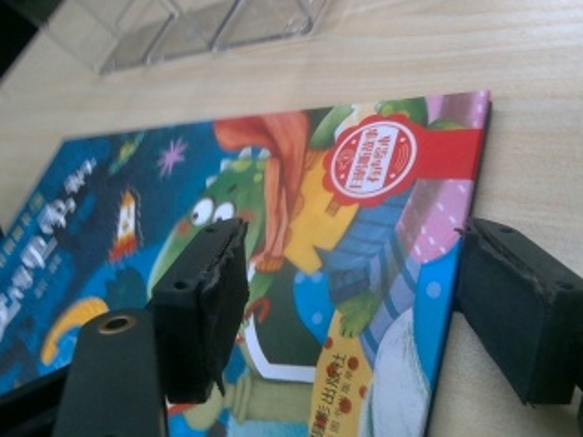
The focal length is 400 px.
**Question:** Distance of the spot at (294, 192) from the lens in cm? Just the number.
**Answer:** 14.7

**Question:** Distance of the spot at (521, 366) from the lens in cm? Just the number.
**Answer:** 6.8

**Question:** Distance of the spot at (354, 111) from the lens in cm? Just the number.
**Answer:** 15.2

**Question:** Distance of the spot at (55, 195) from the lens in cm? Just the number.
**Answer:** 26.0

**Question:** Distance of the spot at (456, 40) from the lens in cm? Just the number.
**Answer:** 15.3

**Question:** Distance of the spot at (512, 317) from the lens in cm? Just the number.
**Answer:** 7.1

**Question:** Give me the range from the camera to the spot at (92, 117). In cm, please. Just the number.
**Answer:** 31.8

